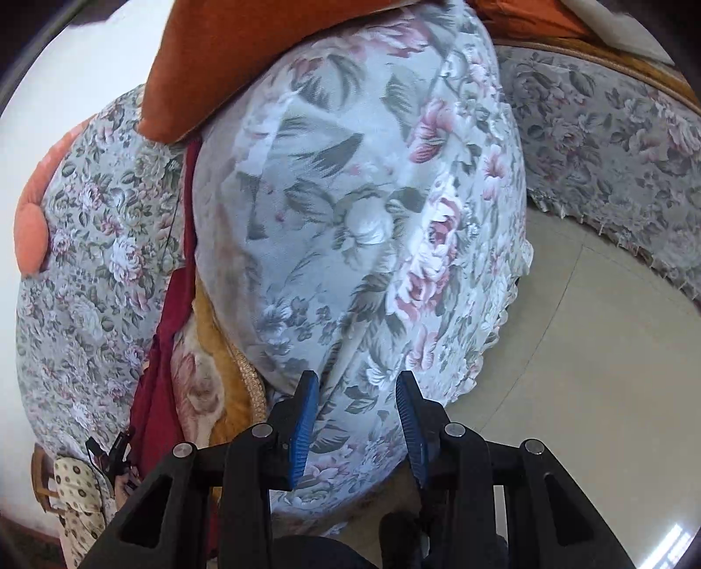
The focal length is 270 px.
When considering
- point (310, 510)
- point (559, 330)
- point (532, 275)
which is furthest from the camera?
point (532, 275)

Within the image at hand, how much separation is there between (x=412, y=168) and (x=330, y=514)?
43.0 centimetres

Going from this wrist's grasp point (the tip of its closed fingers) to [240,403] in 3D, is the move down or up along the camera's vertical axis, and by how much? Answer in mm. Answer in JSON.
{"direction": "down", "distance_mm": 47}

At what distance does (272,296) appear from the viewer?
14.5cm

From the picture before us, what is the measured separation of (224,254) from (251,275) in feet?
0.097

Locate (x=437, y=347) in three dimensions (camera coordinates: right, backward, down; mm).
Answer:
(90, -275, 40)

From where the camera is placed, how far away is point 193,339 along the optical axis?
34.7 cm

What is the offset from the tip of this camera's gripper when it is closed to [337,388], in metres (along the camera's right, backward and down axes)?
(-0.013, -0.077, 0.025)

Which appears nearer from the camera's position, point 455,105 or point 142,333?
point 455,105

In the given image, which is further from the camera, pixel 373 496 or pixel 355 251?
pixel 373 496

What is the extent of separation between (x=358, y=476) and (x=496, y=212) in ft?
1.154

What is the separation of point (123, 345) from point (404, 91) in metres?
0.787

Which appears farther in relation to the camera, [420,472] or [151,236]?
[151,236]

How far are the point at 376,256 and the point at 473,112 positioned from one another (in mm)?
151

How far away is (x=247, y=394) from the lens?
21.3cm

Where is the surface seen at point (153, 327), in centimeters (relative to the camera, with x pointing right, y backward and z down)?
(-50.4, -54.8, 4.3)

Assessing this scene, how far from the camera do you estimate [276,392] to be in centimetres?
22.1

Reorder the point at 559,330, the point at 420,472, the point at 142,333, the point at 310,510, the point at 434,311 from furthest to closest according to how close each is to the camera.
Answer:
the point at 142,333
the point at 559,330
the point at 310,510
the point at 434,311
the point at 420,472

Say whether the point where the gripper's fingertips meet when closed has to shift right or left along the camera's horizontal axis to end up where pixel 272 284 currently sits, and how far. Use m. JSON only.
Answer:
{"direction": "left", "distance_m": 0.045}

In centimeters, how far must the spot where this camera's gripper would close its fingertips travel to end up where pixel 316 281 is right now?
6.3

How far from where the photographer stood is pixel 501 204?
10.18 inches

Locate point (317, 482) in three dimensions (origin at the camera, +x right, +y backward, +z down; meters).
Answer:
(-0.038, -0.252, 0.189)

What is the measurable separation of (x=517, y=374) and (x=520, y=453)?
44.2 centimetres

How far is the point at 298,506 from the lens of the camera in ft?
0.828

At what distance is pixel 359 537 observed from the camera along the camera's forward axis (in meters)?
0.476

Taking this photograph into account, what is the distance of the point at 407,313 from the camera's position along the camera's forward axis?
21.0cm

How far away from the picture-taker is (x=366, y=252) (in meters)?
0.163
